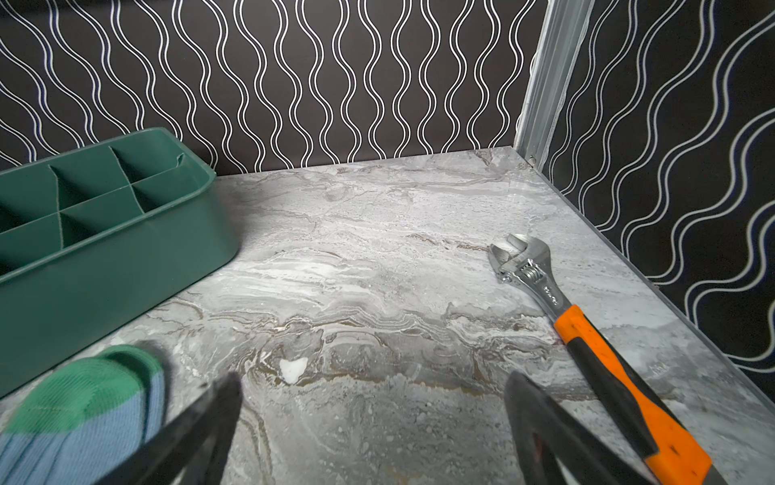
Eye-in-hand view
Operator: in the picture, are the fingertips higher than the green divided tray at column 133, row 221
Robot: no
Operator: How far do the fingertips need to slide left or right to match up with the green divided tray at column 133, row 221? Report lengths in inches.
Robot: left by 7.1 inches
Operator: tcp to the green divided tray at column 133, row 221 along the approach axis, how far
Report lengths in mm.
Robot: 130 millimetres
